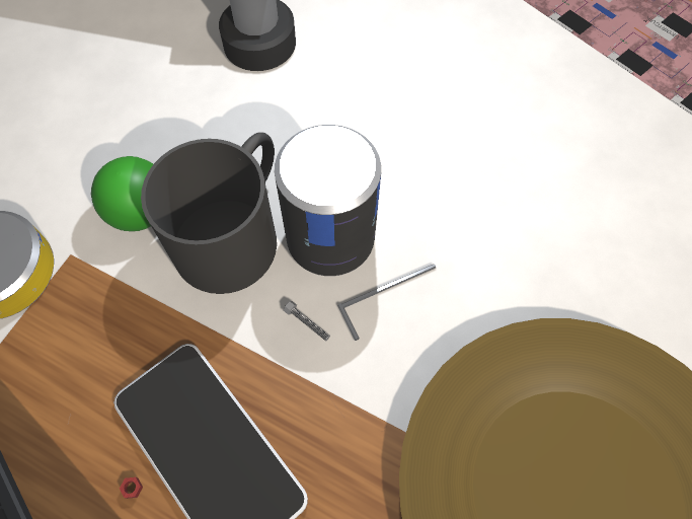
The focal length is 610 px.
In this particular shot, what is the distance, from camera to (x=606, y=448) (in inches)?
17.43

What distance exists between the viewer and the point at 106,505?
427 millimetres

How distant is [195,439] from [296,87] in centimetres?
33.6

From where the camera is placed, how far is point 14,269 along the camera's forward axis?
18.34 inches

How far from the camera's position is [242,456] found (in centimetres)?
43.4

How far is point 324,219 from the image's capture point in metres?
0.413

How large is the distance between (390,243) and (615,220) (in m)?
0.191

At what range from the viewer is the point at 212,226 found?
1.700ft

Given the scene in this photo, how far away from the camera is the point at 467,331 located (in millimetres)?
484

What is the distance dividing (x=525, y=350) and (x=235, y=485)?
9.08 inches

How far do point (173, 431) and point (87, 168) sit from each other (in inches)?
10.12

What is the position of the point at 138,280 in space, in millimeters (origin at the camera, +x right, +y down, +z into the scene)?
(-171, 17, 501)

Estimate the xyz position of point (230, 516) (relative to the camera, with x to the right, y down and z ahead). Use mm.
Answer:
(-78, 174, 417)

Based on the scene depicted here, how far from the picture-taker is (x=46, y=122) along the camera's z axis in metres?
0.570
